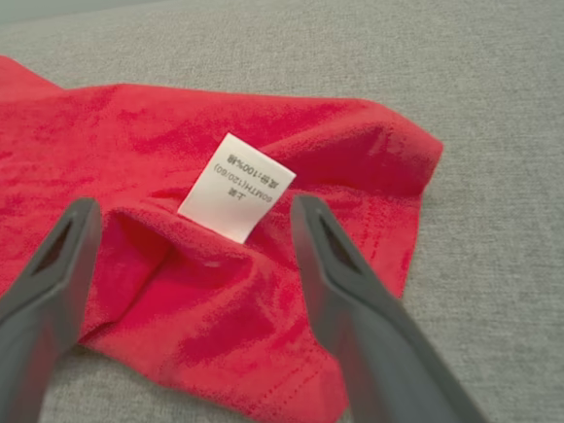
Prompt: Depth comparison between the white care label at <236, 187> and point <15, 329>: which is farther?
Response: The white care label at <236, 187>, I'd say.

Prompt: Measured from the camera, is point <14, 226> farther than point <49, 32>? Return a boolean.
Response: false

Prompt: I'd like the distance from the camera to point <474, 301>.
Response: Point <474, 301> sits about 16.9 cm away.

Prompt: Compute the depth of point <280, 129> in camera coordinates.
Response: It's about 18.9 cm away.

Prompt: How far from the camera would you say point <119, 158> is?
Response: Depth: 19.4 cm.

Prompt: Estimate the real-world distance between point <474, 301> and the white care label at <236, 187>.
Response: About 8.3 cm.

